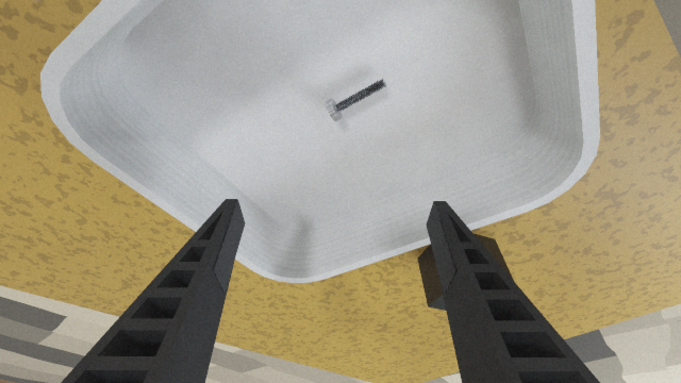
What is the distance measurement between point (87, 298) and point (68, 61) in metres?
0.256

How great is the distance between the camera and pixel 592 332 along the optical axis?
313mm

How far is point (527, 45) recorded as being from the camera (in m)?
0.119

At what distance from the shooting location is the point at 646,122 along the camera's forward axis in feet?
0.481

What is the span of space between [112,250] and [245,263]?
12.5 centimetres

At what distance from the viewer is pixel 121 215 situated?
191 millimetres

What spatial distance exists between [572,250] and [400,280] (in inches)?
4.80

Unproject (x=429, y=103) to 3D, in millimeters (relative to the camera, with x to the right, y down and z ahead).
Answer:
(39, -39, 137)

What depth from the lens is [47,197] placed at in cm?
18.1

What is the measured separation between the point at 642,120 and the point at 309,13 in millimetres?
161

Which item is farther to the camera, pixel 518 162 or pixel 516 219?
pixel 516 219

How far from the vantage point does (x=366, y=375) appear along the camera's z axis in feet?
1.319

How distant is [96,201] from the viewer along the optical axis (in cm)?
18.3

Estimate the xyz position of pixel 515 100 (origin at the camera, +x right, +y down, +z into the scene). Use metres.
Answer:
(0.077, -0.040, 0.136)

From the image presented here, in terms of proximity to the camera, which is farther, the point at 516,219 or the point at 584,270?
the point at 584,270

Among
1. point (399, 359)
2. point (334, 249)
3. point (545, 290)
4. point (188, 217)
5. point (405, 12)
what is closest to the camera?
point (405, 12)

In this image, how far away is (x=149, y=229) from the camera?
200 millimetres

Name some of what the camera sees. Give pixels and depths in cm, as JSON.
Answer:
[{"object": "tray", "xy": [272, 139], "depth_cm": 15.0}, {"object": "bolt", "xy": [351, 99], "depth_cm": 12.9}]
